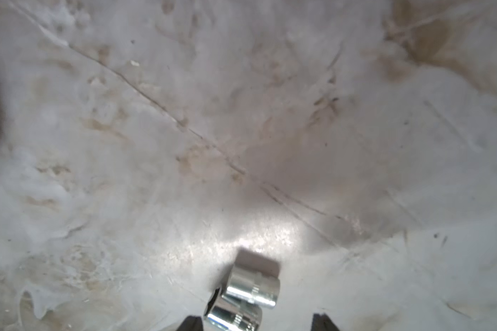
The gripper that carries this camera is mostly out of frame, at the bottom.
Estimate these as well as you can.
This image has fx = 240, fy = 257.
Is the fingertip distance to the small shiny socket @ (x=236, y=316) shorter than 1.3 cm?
No.
